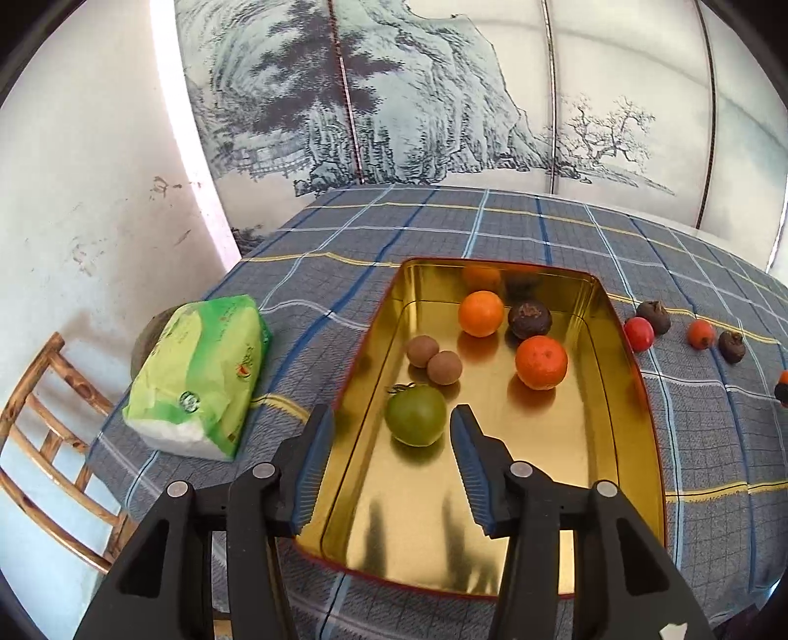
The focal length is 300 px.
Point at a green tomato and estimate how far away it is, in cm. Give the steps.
Pixel: (414, 409)
Edges: (415, 386), (415, 446)
Apparent span = 446 - 386 = 60 px
True span ≈ 3.6 cm
Depth = focal length × true span / apparent span = 300 × 3.6 / 60 = 18.0 cm
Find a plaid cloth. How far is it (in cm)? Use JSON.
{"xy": [318, 276], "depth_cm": 34.2}
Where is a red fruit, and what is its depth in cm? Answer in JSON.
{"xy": [639, 330], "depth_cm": 19.8}
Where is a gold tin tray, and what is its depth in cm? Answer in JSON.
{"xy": [392, 512], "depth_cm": 15.4}
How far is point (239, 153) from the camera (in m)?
0.689
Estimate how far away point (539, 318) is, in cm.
22.4
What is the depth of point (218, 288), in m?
0.372
